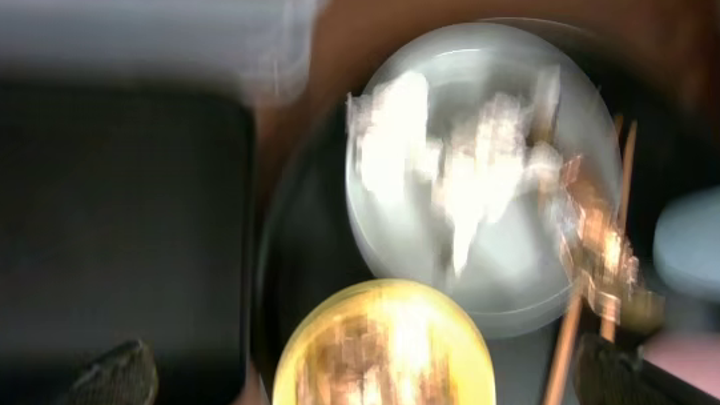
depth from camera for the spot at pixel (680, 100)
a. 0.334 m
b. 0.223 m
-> a. 0.334 m
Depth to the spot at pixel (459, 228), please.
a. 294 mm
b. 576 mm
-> a. 294 mm
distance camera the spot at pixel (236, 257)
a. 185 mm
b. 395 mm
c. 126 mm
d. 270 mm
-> d. 270 mm
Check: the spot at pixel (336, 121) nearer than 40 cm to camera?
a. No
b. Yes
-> b. Yes
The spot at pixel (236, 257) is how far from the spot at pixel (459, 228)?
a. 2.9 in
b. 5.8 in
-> b. 5.8 in
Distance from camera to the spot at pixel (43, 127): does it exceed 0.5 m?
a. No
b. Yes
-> a. No
